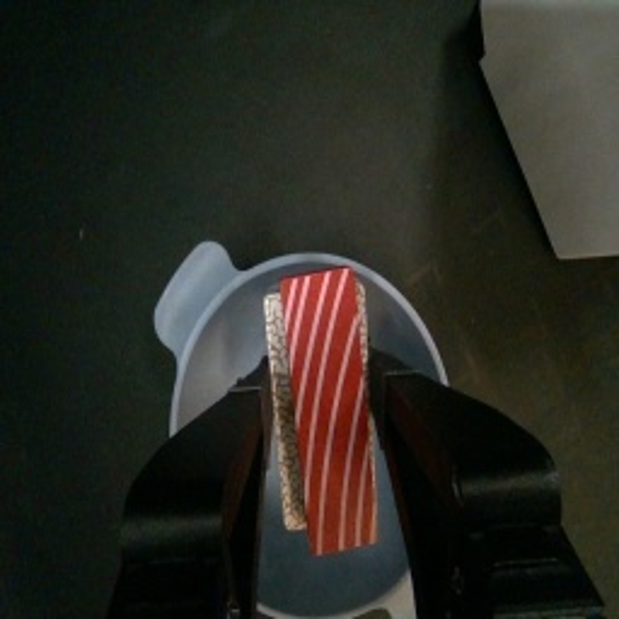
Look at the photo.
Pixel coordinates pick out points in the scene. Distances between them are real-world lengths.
est. distance point (18, 308) to point (407, 97):
22.3cm.
est. distance point (61, 317) to point (124, 240):
4.8cm.
est. distance point (436, 325) to point (542, 284):
5.6cm.
point (124, 240) z distance from camera:
20.0cm.
